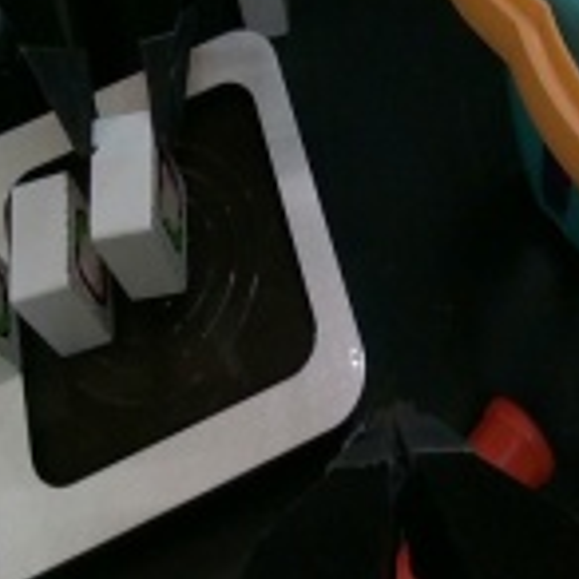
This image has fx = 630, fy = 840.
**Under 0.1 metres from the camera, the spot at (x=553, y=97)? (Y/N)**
N

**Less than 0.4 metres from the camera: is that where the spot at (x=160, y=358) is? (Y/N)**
Y

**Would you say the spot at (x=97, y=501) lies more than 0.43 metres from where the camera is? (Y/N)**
N

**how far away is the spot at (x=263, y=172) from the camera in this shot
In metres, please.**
Relative to the camera, the spot at (x=263, y=172) sits at a depth of 0.282 metres.

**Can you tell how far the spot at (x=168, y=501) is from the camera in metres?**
Measured from the camera, the spot at (x=168, y=501) is 0.236 metres away.

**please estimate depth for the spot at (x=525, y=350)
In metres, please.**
Along the camera's viewing axis, the spot at (x=525, y=350) is 0.269 metres out.

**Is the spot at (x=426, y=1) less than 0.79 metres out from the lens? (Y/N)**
Y

